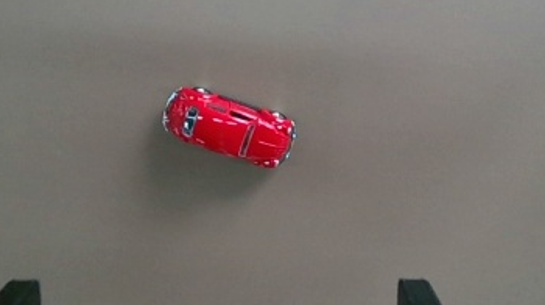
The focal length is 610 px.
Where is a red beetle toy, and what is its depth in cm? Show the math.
Position in the image: (210, 120)
Edges: (165, 106), (290, 145)
Apparent size = √((290 − 165)² + (145 − 106)²) = 131 px
True size ≈ 10.5 cm
Depth = focal length × true size / apparent size = 610 × 10.5 / 131 = 48.9 cm
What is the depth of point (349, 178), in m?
0.540
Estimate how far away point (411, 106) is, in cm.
52.9
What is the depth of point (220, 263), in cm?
55.4
